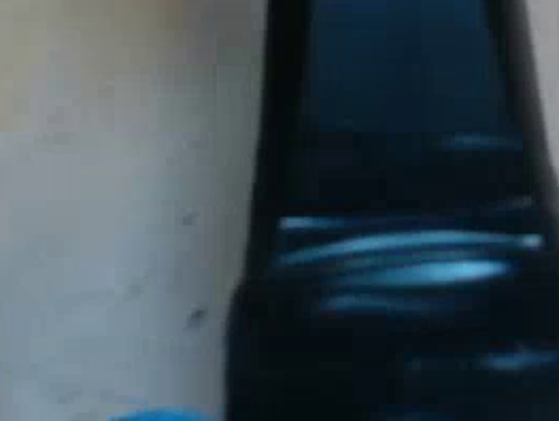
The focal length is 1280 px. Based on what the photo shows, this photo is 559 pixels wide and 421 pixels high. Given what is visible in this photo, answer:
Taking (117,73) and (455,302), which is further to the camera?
(117,73)

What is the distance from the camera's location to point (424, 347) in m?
0.09

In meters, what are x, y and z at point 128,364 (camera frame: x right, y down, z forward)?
(-0.027, 0.028, 0.233)

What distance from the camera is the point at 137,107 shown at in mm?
250

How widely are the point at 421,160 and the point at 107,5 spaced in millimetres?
175

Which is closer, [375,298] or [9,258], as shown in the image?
[375,298]

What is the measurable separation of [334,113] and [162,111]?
15.7cm

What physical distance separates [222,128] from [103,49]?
0.094 ft

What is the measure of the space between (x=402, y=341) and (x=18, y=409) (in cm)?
15.7

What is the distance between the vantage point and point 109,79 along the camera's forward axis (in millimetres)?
253

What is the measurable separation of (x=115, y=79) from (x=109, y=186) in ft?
0.07

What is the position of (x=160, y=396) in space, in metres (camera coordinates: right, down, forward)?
(-0.021, 0.033, 0.230)

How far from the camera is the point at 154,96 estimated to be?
0.822ft

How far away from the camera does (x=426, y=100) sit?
0.10 m

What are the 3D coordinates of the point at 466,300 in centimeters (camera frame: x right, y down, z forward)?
(1.3, 0.6, 8.8)

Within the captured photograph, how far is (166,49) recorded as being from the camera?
0.833ft

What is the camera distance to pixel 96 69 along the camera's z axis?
0.832 ft

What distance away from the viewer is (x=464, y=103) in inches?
3.74

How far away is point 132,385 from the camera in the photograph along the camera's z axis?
0.759 feet

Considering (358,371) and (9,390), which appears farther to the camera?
(9,390)
